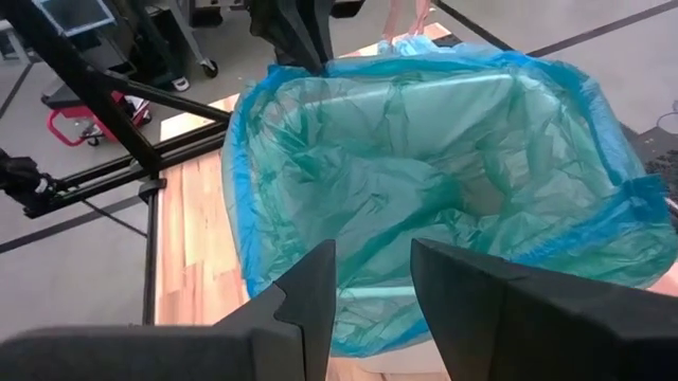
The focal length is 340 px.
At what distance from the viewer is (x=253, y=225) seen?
22.0 centimetres

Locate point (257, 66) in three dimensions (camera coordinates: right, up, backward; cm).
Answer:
(-60.3, 91.8, -248.4)

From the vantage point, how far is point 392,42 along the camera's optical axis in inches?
26.95

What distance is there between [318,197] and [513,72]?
0.18 m

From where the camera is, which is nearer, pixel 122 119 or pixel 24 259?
pixel 122 119

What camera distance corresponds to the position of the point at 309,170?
0.27 meters

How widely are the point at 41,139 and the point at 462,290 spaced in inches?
122.83

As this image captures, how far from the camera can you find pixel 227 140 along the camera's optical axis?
0.907ft

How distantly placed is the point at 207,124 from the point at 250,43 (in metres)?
2.21

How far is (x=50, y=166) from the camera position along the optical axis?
6.967 ft

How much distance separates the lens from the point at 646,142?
781 mm

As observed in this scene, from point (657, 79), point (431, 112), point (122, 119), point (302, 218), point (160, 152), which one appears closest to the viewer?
point (302, 218)

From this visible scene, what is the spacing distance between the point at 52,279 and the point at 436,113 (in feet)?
6.54

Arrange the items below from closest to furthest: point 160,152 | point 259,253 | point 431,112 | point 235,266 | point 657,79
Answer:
point 259,253, point 431,112, point 235,266, point 160,152, point 657,79

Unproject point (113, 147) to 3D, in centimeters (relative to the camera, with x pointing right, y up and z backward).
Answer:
(-141.7, 28.0, -212.4)

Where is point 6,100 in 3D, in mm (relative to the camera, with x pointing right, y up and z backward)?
(-2759, 765, -2813)

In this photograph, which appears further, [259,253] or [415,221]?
[415,221]

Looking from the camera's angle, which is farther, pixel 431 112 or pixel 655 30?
pixel 655 30

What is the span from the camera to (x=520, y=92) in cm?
26.2

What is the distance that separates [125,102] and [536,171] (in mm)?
2582

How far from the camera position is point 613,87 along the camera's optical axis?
5.642 feet

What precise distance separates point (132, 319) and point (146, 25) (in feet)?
6.05

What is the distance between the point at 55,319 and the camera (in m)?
1.45
